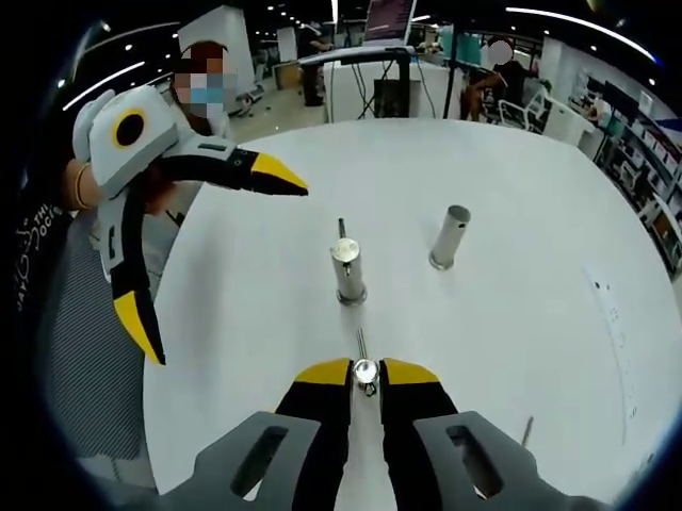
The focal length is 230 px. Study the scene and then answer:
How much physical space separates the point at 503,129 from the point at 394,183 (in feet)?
1.51

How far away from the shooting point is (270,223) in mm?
259

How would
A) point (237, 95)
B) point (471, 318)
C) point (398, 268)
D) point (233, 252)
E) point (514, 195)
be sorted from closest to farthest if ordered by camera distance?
point (471, 318) → point (398, 268) → point (233, 252) → point (514, 195) → point (237, 95)

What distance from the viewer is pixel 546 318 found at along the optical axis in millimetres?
164

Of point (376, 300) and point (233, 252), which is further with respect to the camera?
point (233, 252)

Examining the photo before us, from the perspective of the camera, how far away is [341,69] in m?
1.31

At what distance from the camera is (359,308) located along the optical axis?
191 millimetres

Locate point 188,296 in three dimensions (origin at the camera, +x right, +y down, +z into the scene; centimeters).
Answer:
(-19.1, 4.2, 20.3)

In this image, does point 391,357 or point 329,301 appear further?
point 329,301

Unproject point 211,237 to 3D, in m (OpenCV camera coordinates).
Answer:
(-0.190, -0.029, 0.253)

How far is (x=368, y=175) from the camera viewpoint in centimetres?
30.3

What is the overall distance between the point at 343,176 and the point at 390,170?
68 mm

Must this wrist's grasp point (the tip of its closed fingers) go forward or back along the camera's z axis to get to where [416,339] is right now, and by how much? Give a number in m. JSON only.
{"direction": "forward", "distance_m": 0.046}

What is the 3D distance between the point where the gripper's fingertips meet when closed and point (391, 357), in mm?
47

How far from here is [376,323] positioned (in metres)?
0.18

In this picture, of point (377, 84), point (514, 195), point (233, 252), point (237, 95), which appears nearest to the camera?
point (233, 252)

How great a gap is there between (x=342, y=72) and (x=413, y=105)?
0.66 m

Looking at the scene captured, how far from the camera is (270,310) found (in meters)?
0.19

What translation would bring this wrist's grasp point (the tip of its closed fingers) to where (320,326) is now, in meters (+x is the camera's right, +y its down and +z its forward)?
(-0.034, -0.006, 0.057)

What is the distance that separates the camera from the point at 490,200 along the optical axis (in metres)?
0.27

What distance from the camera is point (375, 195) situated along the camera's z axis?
27.5cm

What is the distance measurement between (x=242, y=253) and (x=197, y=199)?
0.19 metres

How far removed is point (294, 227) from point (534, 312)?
277 mm

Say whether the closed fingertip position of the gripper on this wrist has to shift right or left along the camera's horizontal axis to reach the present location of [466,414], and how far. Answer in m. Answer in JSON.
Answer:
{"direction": "right", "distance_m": 0.029}

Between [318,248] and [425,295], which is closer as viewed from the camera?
[425,295]

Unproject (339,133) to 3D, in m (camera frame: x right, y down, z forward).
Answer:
(-0.032, -0.250, 0.398)

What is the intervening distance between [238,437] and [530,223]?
35.1 centimetres
